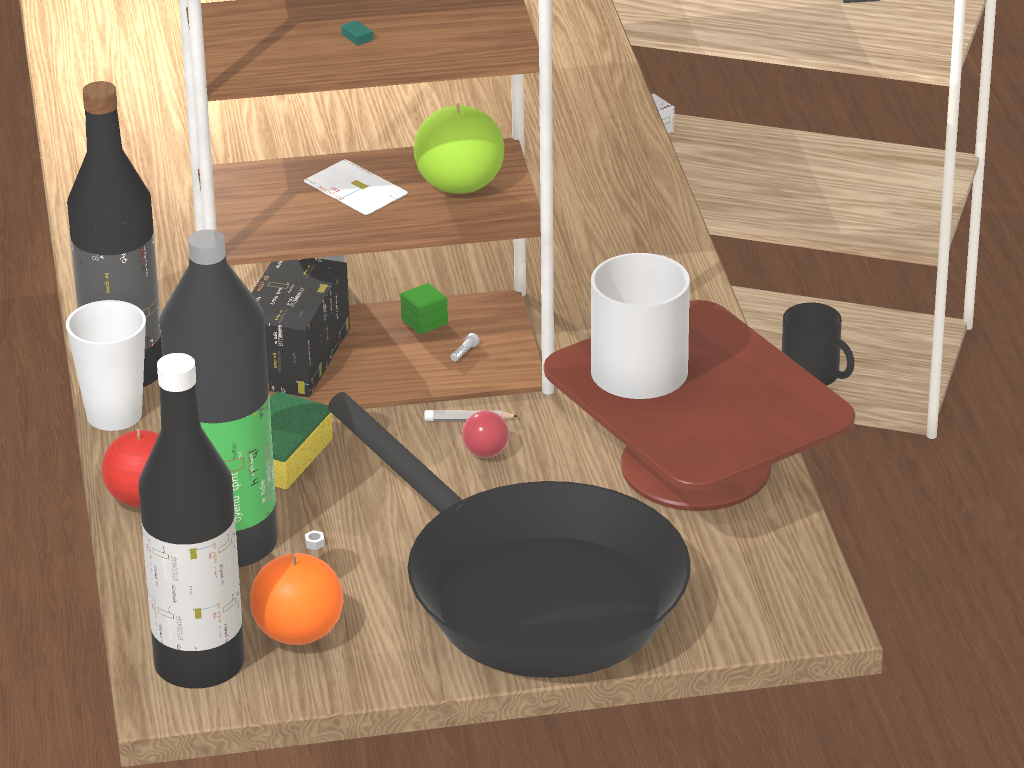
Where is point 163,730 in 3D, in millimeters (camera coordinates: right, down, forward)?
(-285, 284, 2948)

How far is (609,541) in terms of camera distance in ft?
10.292

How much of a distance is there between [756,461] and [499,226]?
34.0cm

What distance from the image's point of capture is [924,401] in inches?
184.29

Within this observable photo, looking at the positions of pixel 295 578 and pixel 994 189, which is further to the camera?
pixel 994 189

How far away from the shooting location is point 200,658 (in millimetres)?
2974

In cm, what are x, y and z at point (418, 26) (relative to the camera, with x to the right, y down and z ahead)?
(-8.3, -31.8, 320.8)

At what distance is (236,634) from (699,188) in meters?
1.768

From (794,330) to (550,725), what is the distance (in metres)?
0.754

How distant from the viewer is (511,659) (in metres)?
2.974

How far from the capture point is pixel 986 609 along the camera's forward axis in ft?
14.239

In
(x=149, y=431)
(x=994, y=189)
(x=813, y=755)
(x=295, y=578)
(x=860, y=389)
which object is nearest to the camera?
(x=295, y=578)

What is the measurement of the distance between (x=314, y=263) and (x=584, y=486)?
39.6cm

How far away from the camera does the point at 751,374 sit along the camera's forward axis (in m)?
3.208

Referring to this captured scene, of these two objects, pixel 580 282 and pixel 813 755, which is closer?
pixel 580 282

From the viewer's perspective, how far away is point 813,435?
3.130m

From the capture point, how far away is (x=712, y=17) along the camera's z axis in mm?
4470
